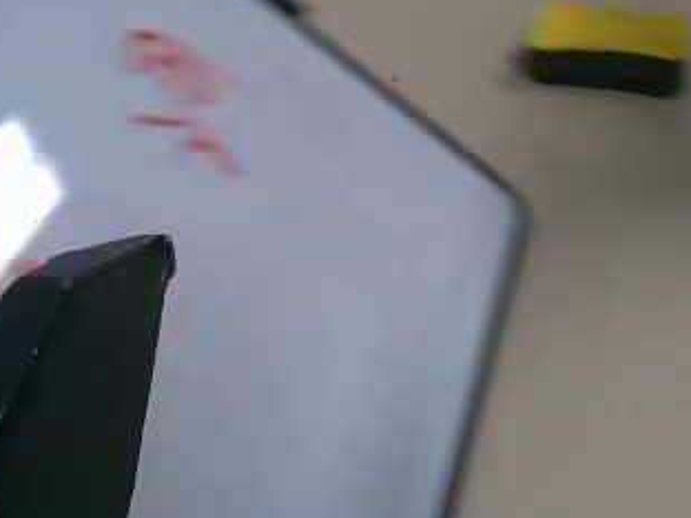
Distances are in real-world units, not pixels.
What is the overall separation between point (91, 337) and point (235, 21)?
217 mm

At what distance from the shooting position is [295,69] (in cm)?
28.3

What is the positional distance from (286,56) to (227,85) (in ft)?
0.10

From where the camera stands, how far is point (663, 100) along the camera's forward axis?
36.7 centimetres

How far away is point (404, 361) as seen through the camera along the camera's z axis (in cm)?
25.3

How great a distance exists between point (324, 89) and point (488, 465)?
0.13 m

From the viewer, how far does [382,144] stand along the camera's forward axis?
291mm

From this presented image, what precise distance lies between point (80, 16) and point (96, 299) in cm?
18.6

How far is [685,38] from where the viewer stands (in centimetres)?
36.9

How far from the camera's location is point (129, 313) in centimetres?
9.0

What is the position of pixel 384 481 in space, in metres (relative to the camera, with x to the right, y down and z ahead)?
(0.010, 0.057, 0.231)

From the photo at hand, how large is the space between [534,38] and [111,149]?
221 mm

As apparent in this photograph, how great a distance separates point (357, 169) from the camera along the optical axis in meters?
0.28

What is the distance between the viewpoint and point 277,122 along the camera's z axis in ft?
0.88

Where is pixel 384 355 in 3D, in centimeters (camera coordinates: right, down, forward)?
(1.1, 2.7, 24.9)

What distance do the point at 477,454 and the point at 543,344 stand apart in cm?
4.6

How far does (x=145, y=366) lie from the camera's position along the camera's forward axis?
0.314 feet

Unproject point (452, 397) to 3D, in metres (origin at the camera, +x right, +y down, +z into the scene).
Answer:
(0.032, 0.040, 0.260)
